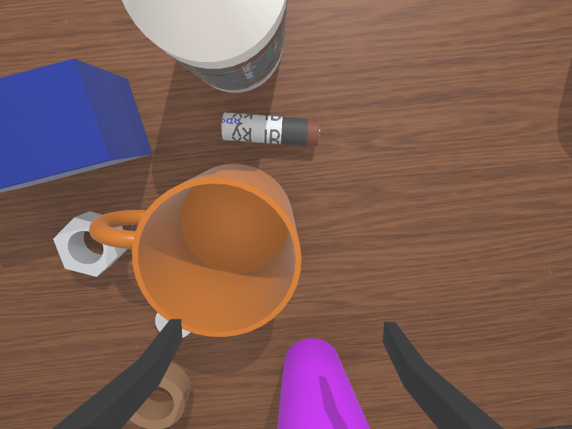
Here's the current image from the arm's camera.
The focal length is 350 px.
camera range gap the nut seen at x=79, y=251 over the cup seen at x=317, y=390:
3.4 cm
the mug seen at x=213, y=250 to the block seen at x=66, y=123 depth separation:
8.2 cm
depth of the battery seen at x=270, y=129:
22.9 cm
point-to-point distance the mug seen at x=213, y=250–the battery seen at x=270, y=129:
9.9 cm
the surface at x=383, y=23 depth (from camera):
23.3 cm
the surface at x=479, y=81 distance from lens:
24.3 cm
Euclidean the cup seen at x=317, y=390–the block seen at x=66, y=123:
21.0 cm
farther from viewpoint the surface at x=57, y=92 vs the surface at x=96, y=364:
the surface at x=96, y=364
